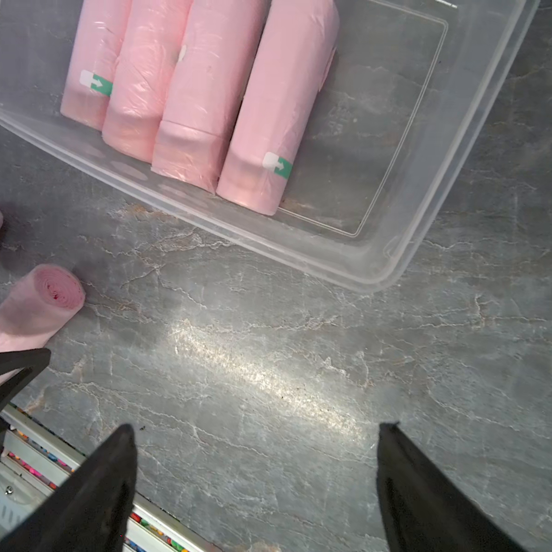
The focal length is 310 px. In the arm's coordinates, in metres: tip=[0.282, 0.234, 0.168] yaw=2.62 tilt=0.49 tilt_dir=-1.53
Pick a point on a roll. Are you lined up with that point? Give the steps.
Roll: at (295, 54)
Going straight down, the gripper lands at: (307, 327)
Gap right in the picture ≈ -0.004 m
Gap up in the picture ≈ 0.166 m
Picture right, in the arm's axes = (cos(yaw), sin(yaw)) = (cos(2.62), sin(2.62)) = (-0.867, 0.498)
Picture up, in the arm's axes = (-sin(yaw), cos(yaw)) = (-0.498, -0.867)
Move = gap right × picture right + gap up × picture up = -0.004 × (-0.867, 0.498) + 0.166 × (-0.498, -0.867) = (-0.079, -0.146) m
Goal = tip + move = (0.282, 0.234) + (-0.079, -0.146) = (0.203, 0.088) m
Distance to move = √((-0.079)² + (-0.146)²) = 0.166 m
Lined up (within 0.02 m)? 0.166 ≥ 0.02, so no
